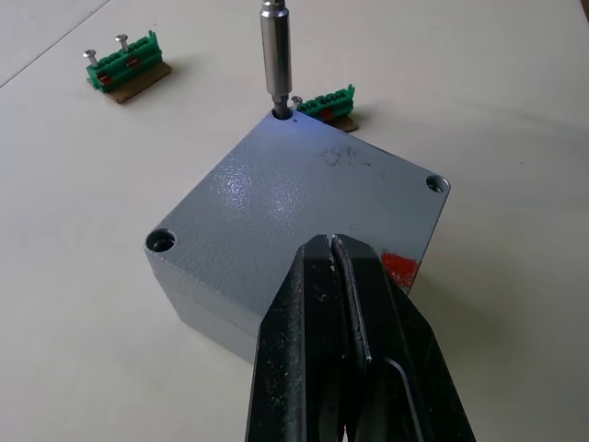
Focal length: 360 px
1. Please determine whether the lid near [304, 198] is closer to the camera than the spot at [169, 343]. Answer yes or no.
Yes.
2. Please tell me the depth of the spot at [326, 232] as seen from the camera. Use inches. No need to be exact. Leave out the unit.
4
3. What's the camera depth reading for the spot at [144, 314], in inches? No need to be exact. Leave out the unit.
6
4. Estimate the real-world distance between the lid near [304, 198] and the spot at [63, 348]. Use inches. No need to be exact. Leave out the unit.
4
